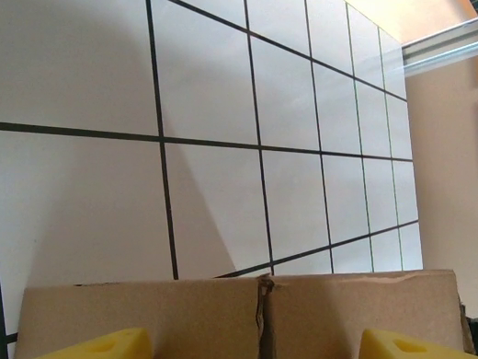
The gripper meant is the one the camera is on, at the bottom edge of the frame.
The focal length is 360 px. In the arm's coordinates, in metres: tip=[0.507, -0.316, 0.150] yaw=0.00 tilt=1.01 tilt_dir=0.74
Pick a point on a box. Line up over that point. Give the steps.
Box: at (256, 353)
Where the gripper would land: (253, 344)
Gap right in the picture ≈ -0.013 m
Gap up in the picture ≈ 0.002 m
Picture right, in the arm's axes = (cos(yaw), sin(yaw)) = (cos(0.00), sin(0.00)) = (1.000, 0.000)
Picture up, in the arm's axes = (-sin(yaw), cos(yaw)) = (0.000, 1.000)
Move = gap right * picture right + gap up * picture up = -0.013 * (1.000, 0.000) + 0.002 * (0.000, 1.000) = (-0.013, 0.002) m
Target = tip + move = (0.507, -0.316) + (-0.013, 0.002) = (0.494, -0.314) m
Distance to move = sqrt((-0.013)^2 + 0.002^2) = 0.013 m
Lined up already (within 0.02 m)? 0.013 < 0.02, so yes
